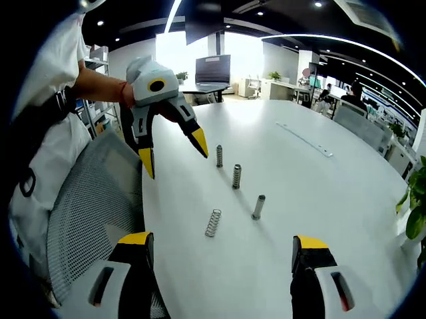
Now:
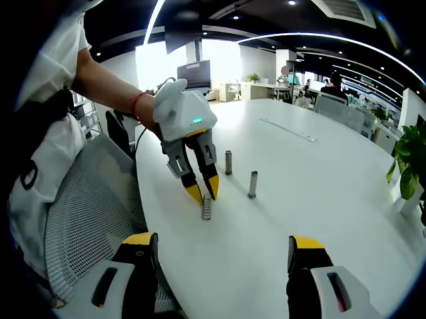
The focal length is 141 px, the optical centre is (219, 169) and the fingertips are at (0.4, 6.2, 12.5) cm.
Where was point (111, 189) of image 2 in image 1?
[116, 186]
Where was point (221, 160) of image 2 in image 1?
[229, 171]
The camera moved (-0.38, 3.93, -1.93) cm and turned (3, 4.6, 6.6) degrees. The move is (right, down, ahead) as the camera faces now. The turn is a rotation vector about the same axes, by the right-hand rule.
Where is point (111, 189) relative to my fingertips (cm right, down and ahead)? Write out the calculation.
Same point in image 1: (116, 186)
Lens distortion: too large to triangulate
Estimated depth: about 24.0 cm
Right of the camera: about -23.6 cm
Down from the camera: about 4.4 cm
From the fingertips = (right, down, depth) - fingertips = (-23.6, 4.4, 24.0) - (0.4, 6.2, 12.5) = (-24.0, -1.8, 11.5) cm
Between the fingers? no
